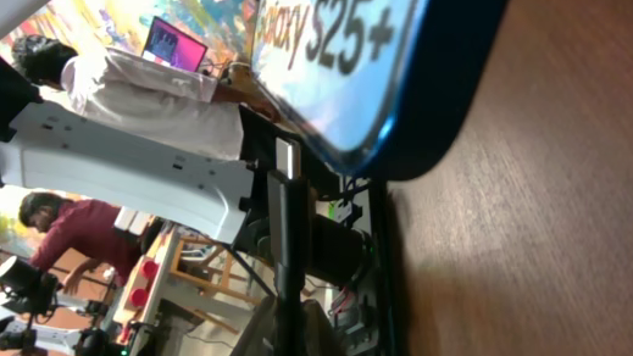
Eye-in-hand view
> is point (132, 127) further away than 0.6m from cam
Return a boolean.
true
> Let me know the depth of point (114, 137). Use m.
0.324m
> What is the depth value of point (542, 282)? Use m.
0.284m
